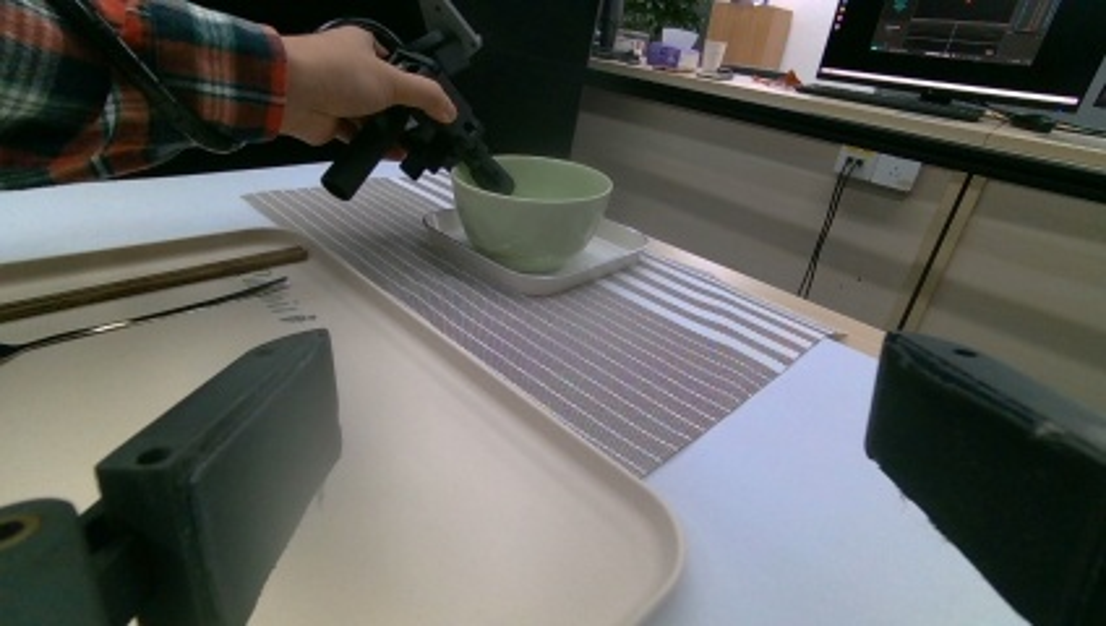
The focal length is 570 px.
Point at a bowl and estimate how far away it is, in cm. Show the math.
Position in the image: (530, 228)
Opposite edges: (457, 209), (600, 220)
Size in pixels = √((600 − 457)² + (220 − 209)²) = 143 px
True size ≈ 10.7 cm
Depth = focal length × true size ÷ size in pixels = 570 × 10.7 ÷ 143 = 42.7 cm
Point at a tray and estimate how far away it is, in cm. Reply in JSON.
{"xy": [611, 254], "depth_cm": 48.2}
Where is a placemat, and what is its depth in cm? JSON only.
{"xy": [642, 350], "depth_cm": 35.2}
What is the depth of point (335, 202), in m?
0.528
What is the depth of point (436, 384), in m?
0.292
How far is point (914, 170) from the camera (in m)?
1.245
